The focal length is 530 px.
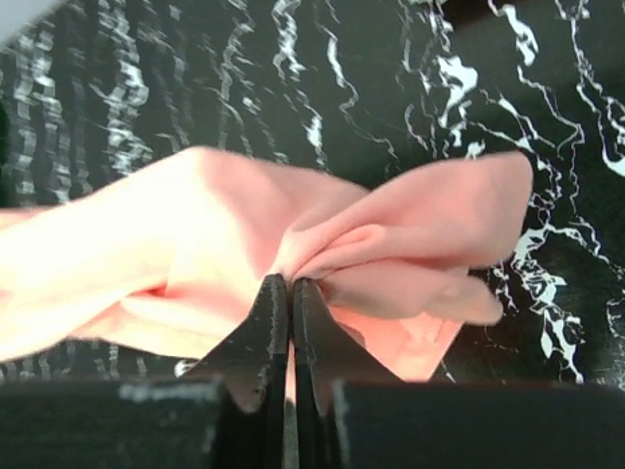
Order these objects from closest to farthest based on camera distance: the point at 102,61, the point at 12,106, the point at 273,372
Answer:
the point at 273,372, the point at 102,61, the point at 12,106

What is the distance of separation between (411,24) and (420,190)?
293 millimetres

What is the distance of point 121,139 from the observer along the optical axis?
56.8 centimetres

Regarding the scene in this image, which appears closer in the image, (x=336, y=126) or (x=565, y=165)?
(x=565, y=165)

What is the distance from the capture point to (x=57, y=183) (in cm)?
60.6

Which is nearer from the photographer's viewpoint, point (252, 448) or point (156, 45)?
point (252, 448)

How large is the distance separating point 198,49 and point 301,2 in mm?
123

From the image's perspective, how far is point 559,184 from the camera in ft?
1.18

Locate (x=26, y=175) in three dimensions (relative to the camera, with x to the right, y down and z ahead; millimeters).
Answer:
(-355, -73, 637)

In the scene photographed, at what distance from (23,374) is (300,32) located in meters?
0.47

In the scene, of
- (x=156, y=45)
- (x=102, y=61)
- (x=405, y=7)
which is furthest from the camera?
(x=102, y=61)

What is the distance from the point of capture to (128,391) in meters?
0.03

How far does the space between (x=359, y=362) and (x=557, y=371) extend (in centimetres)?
30.2

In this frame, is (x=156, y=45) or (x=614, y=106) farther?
(x=156, y=45)

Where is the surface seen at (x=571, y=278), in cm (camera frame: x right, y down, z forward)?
(16.9, 2.9, 34.7)

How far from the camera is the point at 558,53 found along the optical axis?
375mm

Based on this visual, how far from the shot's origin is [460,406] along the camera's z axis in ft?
0.11

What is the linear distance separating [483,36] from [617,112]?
112 millimetres

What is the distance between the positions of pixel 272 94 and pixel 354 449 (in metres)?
0.47

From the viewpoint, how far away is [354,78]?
0.45 m

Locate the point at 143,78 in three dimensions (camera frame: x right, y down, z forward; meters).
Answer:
(-0.187, -0.172, 0.570)

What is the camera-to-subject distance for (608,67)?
1.175 ft

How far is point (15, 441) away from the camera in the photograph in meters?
0.03
